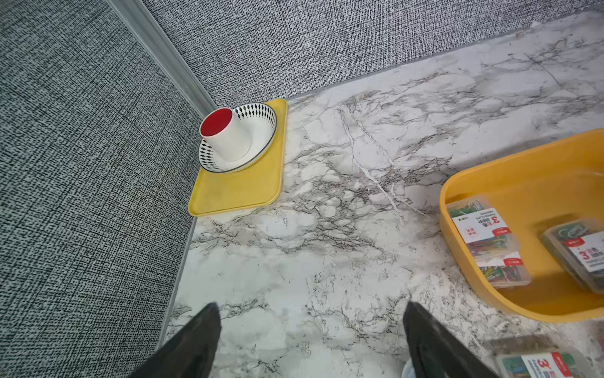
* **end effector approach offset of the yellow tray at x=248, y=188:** 34 cm
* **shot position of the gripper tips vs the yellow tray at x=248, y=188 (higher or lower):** Lower
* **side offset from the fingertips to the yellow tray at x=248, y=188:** Left: 13 cm
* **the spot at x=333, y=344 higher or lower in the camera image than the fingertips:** Lower
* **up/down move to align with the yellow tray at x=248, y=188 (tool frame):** Down: 10 cm
